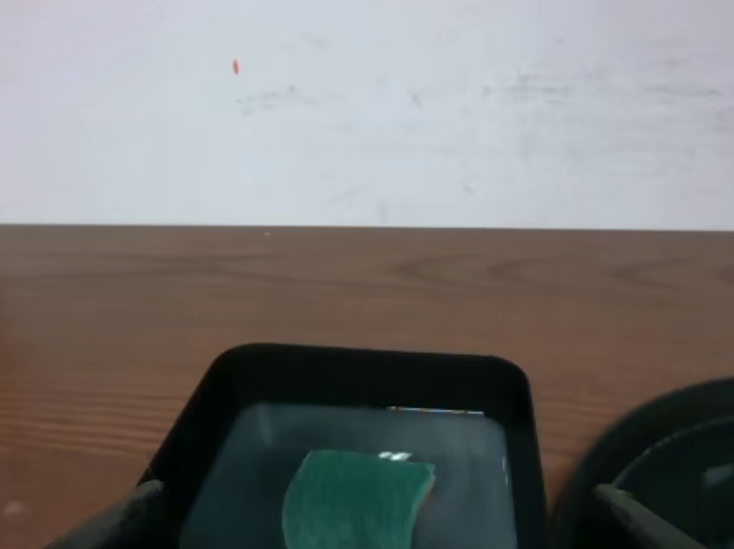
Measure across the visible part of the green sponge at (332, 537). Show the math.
Actual size ≈ 5.7 cm
Edge pixels: (284, 537), (411, 537)
Apparent size = 411 - 284 = 127 px
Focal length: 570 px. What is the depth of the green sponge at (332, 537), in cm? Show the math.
Distance = focal length × actual size / apparent size = 570 × 5.7 / 127 = 25.6 cm
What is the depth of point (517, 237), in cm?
58.7
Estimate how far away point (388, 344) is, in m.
0.426
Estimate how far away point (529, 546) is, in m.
0.269
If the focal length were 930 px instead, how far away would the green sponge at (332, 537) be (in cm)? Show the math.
Distance = focal length × actual size / apparent size = 930 × 5.7 / 127 = 41.7 cm
